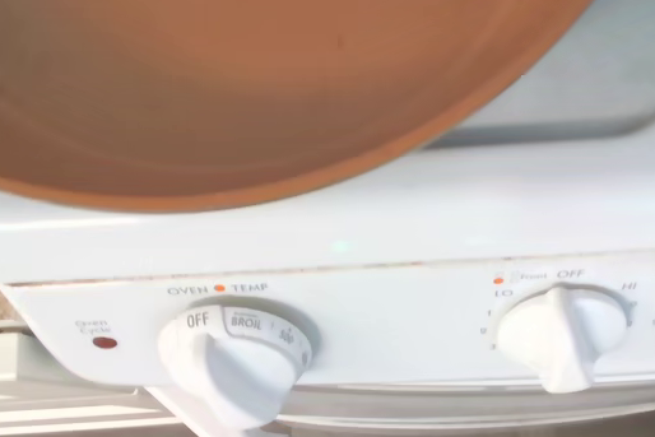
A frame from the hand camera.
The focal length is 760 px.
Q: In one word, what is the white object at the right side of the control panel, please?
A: Knob
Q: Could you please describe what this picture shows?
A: It shows part of a white stove with two white control knobs on its front panel and a copper-coloured pan on top.
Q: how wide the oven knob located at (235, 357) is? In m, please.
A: 0.055
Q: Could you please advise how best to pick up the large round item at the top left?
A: By its handle, in case it's hot.
